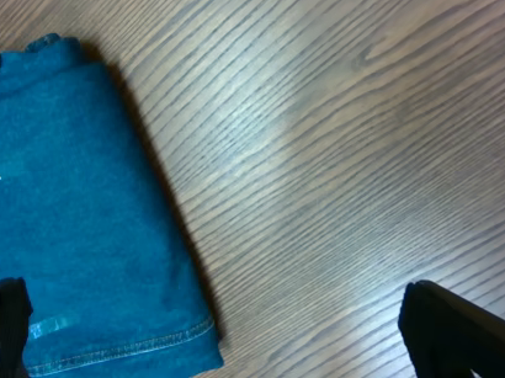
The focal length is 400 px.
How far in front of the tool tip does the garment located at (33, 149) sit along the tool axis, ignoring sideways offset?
21.1 centimeters or so.
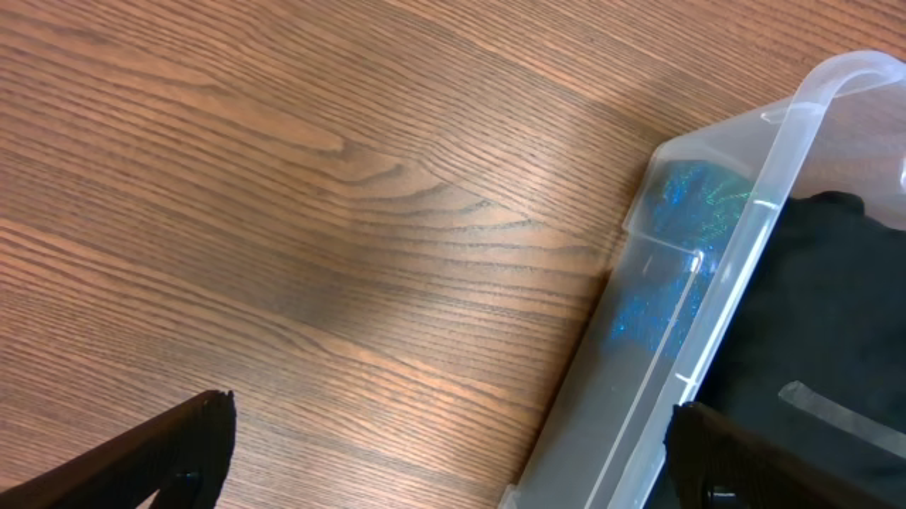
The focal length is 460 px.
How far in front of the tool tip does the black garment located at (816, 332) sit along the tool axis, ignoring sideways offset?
16.7 centimeters or so.
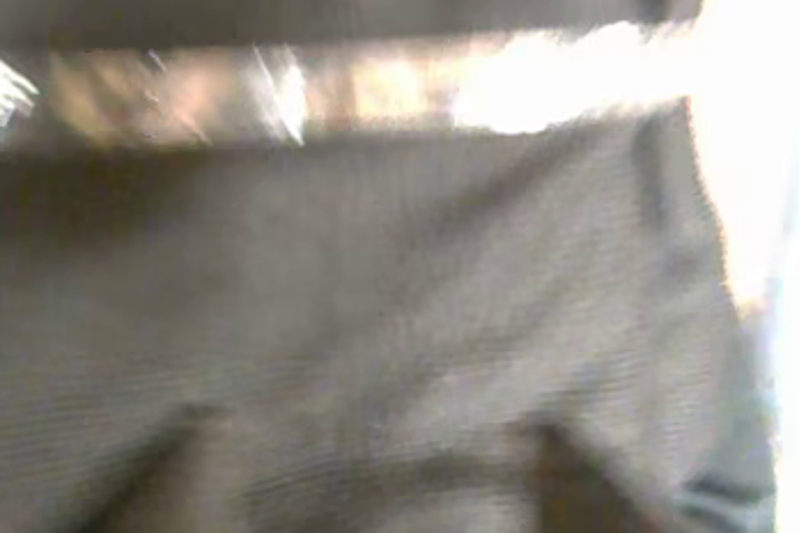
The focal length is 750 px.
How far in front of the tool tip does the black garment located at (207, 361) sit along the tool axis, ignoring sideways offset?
5.8 centimeters or so.
